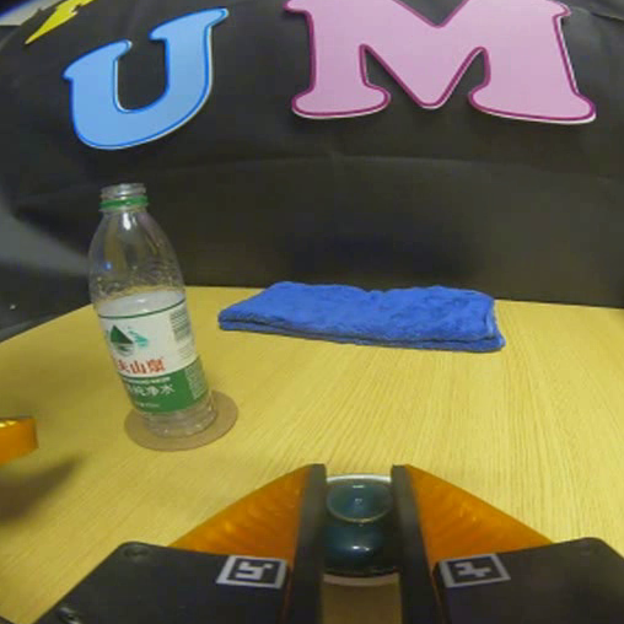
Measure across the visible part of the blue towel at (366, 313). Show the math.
Physical size ≈ 35.4 cm
Edge pixels: (230, 306), (495, 321)
Size in the image = √((495 - 230)² + (321 - 306)²) = 265 px
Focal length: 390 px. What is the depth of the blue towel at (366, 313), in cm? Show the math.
Distance from the camera = focal length × physical size / size in the image = 390 × 35.4 / 265 = 52.1 cm
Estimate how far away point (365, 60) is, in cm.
38.8
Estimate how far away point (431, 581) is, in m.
0.070
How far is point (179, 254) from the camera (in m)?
0.640
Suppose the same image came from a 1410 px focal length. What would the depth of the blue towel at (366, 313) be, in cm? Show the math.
Distance from the camera = focal length × physical size / size in the image = 1410 × 35.4 / 265 = 188.4 cm
